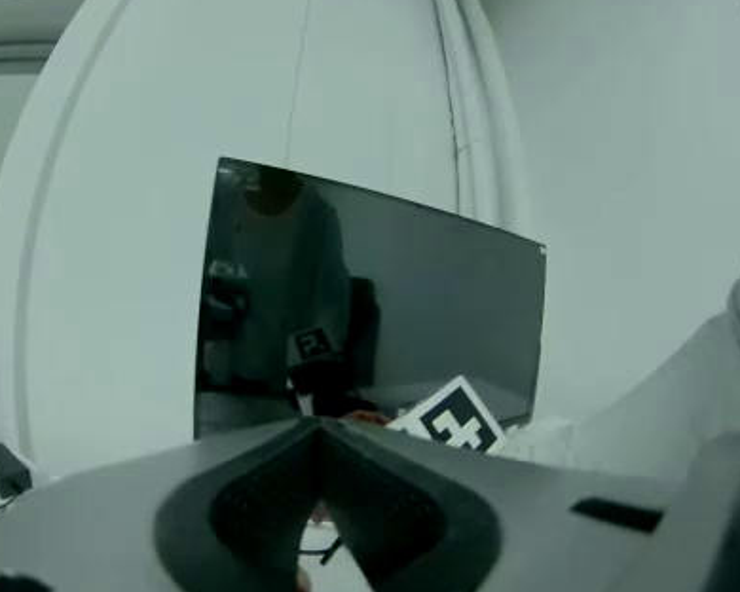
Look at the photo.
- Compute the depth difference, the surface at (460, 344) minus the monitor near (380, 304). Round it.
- ~8 cm
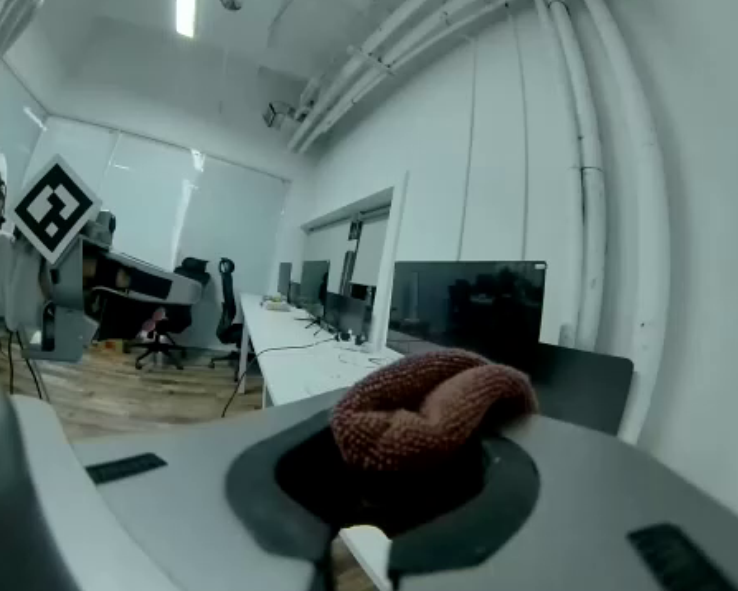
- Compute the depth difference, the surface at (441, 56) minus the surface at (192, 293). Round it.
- ~104 cm
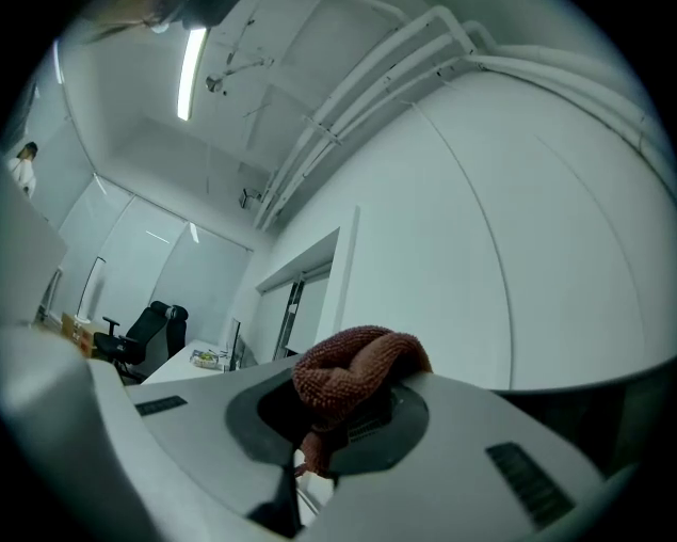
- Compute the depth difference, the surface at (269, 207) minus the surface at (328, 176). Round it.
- ~44 cm
